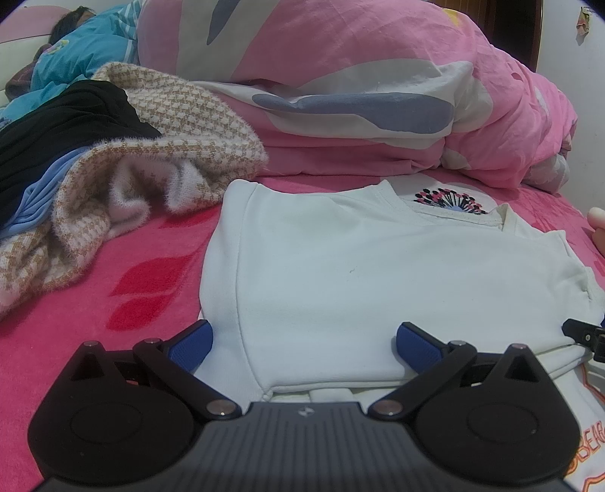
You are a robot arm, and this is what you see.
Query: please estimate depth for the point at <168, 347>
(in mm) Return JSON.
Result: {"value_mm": 96}
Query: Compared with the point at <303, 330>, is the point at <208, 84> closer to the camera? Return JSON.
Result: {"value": false}
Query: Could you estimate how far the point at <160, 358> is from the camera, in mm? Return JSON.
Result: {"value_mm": 81}
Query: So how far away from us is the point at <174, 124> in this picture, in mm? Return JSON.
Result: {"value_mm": 264}
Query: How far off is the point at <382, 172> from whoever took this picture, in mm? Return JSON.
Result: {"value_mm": 367}
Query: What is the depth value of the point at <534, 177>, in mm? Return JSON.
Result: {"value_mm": 510}
